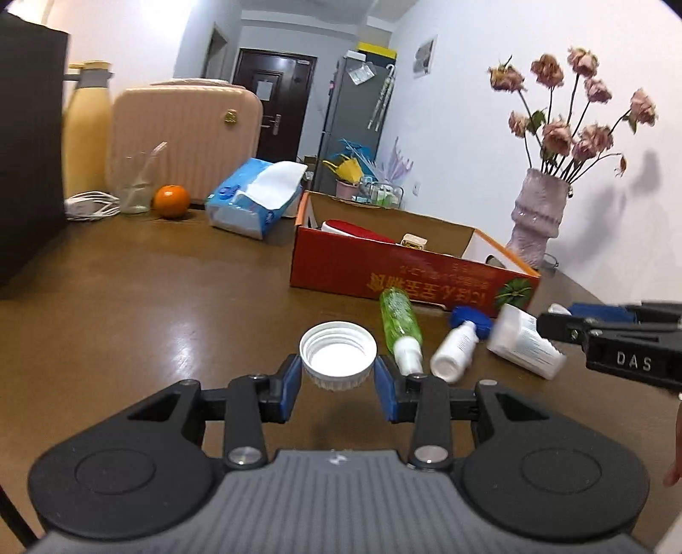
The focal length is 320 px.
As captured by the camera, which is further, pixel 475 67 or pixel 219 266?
pixel 475 67

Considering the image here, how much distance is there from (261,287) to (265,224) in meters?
0.150

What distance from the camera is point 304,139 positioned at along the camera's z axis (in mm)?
4437

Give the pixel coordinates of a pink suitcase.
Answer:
[183,137]

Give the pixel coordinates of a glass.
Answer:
(137, 183)

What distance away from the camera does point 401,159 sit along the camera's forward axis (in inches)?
90.88

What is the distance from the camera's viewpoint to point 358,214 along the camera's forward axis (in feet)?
1.789

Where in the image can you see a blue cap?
(473, 319)

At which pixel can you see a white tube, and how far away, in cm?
(527, 341), 27.9 cm

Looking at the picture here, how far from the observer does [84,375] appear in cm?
16.8

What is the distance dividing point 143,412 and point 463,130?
1779 millimetres

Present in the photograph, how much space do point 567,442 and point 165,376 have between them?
0.230m

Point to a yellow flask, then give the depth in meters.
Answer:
[88,149], 0.455 meters

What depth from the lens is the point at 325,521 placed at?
0.042m

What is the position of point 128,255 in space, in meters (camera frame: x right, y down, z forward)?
(-0.266, -0.037, 0.337)

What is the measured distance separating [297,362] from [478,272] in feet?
0.953

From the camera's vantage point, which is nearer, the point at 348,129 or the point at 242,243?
the point at 242,243

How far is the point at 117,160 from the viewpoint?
16.85 inches

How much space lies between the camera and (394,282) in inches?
14.10

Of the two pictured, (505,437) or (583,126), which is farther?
(583,126)

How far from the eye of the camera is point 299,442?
179 millimetres

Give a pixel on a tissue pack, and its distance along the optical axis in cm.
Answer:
(254, 196), 45.1 cm

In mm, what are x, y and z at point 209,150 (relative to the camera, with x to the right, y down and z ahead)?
(-236, -242, 507)
